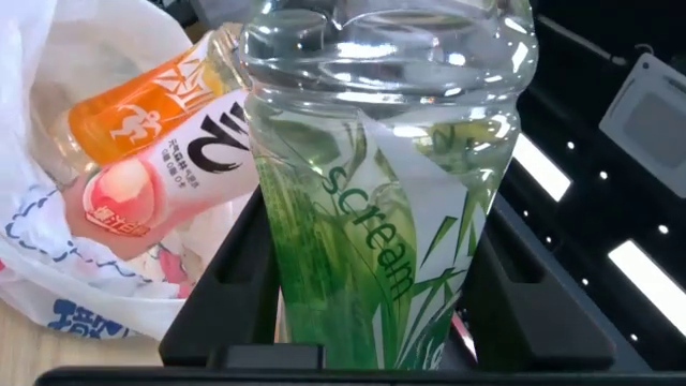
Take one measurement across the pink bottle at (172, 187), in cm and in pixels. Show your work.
True size ≈ 5.3 cm
Edge pixels: (149, 147), (189, 217)
Size in pixels = √((189 - 149)² + (217 - 147)²) = 81 px
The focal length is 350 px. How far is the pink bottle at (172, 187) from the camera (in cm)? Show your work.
Distance = focal length · true size / size in pixels = 350 · 5.3 / 81 = 22.9 cm
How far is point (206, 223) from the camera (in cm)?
38.4
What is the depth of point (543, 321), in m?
0.071
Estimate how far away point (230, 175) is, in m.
0.227
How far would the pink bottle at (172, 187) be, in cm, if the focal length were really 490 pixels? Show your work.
Distance = focal length · true size / size in pixels = 490 · 5.3 / 81 = 32.1 cm
